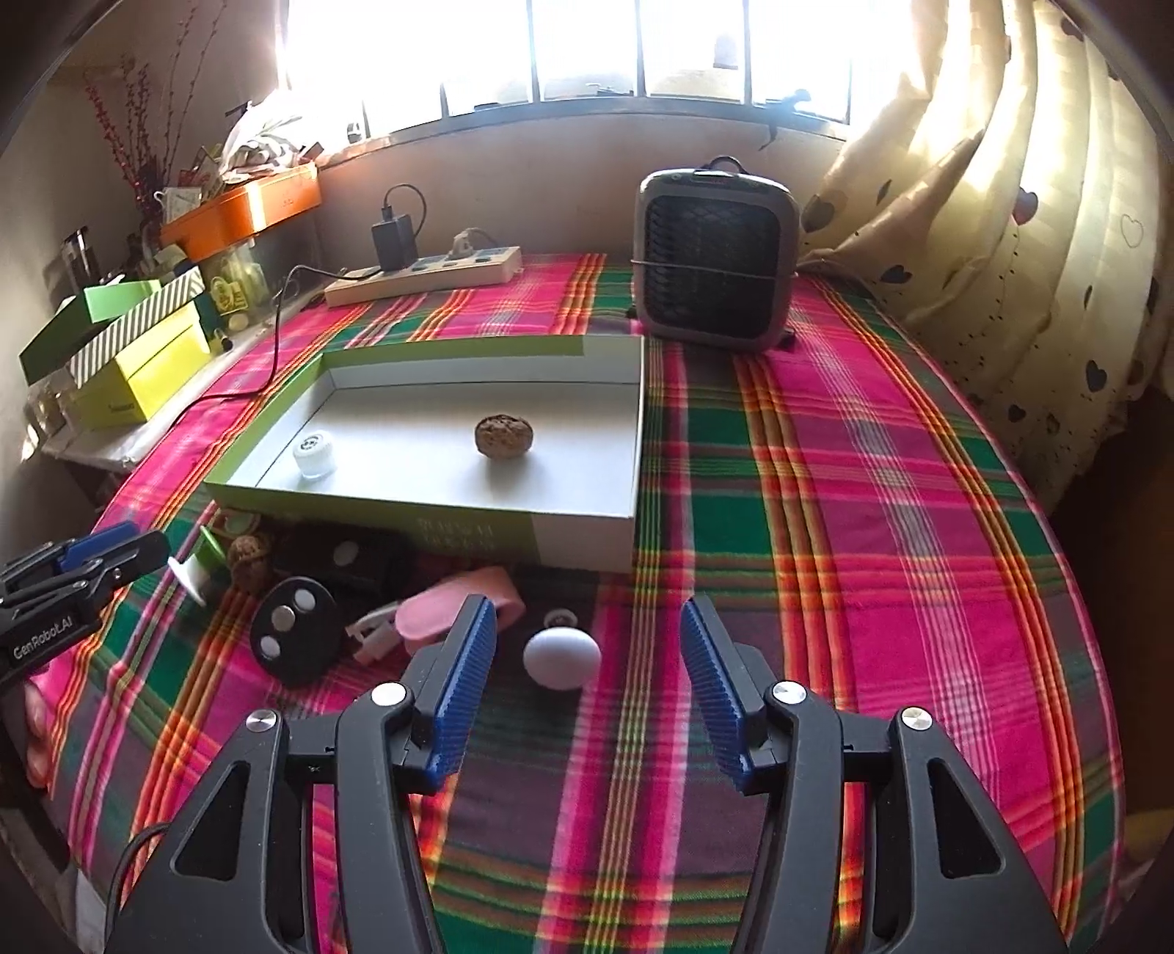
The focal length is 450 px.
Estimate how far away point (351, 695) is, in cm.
14.8
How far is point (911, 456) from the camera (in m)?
0.226
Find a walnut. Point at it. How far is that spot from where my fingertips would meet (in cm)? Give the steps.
Where the fingertips would meet: pixel (587, 617), depth ≈ 12.9 cm
Walnut: pixel (503, 435), depth ≈ 22.0 cm
Forward = object depth − fingertip depth = 22.0 − 12.9 = 9.1 cm
Right of the fingertips ≈ -4.0 cm
Down from the fingertips ≈ -6.5 cm
Straight-line distance = √(forward² + right² + down²) = √(9.1² + (-4.0)² + (-6.5)²) = 11.9 cm
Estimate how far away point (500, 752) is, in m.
0.134
